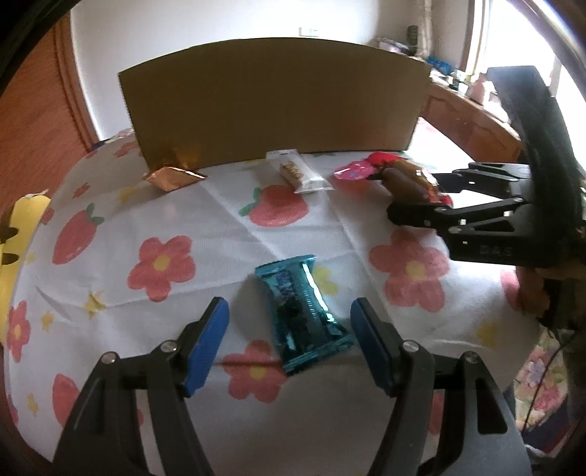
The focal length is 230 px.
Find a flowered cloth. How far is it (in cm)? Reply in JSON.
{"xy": [183, 227], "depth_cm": 15.6}
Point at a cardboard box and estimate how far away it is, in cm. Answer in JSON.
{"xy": [275, 99], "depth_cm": 16.4}
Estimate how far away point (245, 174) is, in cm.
19.5
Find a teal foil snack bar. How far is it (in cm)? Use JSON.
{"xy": [302, 311], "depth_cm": 10.8}
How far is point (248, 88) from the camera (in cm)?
15.0
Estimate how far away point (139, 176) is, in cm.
20.2
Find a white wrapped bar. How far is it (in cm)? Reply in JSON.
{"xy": [300, 172], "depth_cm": 17.9}
